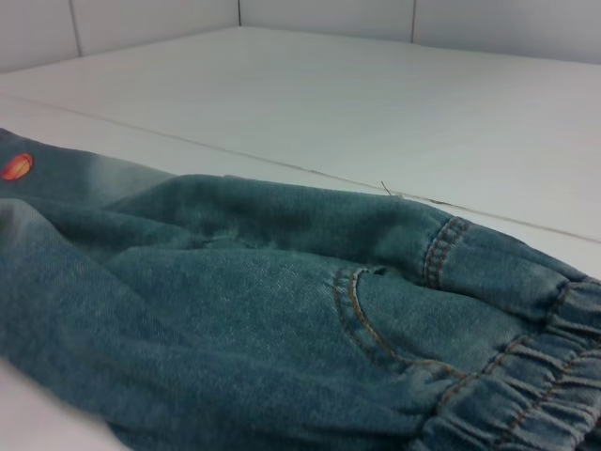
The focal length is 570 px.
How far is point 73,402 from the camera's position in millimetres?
232

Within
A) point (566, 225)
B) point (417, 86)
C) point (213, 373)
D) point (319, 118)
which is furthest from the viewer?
point (417, 86)

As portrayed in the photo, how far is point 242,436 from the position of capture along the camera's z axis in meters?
0.213

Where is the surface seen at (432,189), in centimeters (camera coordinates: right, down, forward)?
(9.4, -2.8, 42.6)

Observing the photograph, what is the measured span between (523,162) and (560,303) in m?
0.258

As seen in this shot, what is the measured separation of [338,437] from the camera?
0.682 ft

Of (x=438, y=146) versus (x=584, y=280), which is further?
(x=438, y=146)

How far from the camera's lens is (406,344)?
0.800ft

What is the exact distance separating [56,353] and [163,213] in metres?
0.122

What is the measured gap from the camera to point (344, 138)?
1.769 ft

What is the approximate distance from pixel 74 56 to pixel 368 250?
738 millimetres

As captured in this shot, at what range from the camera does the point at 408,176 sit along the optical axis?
0.452 meters

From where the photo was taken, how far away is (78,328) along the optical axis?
0.249m

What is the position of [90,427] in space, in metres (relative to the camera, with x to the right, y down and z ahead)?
(-0.083, 0.077, 0.220)

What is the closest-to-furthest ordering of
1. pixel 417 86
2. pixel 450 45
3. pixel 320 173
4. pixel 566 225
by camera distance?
pixel 566 225 < pixel 320 173 < pixel 417 86 < pixel 450 45

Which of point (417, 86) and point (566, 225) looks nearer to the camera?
point (566, 225)

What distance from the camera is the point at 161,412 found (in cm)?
22.1

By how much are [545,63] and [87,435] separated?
31.95 inches

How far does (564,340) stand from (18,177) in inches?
14.81

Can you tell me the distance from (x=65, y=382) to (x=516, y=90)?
618mm

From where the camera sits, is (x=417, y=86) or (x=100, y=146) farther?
(x=417, y=86)

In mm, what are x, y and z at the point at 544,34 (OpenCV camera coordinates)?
(347, -282, 839)

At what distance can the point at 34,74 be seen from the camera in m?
0.797
